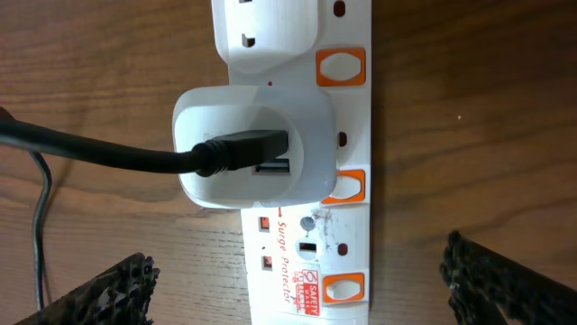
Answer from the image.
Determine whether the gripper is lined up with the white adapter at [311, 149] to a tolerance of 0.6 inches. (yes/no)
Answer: No.
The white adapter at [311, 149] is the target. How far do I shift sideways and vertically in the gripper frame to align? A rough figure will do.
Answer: 1 centimeter right, 3 centimeters up.
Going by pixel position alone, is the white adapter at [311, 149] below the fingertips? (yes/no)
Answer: No.
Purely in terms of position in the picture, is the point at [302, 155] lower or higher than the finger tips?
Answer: In the picture, the point at [302, 155] appears higher than the finger tips.
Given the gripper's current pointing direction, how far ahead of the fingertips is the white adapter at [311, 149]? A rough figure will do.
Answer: Approx. 2 centimeters.
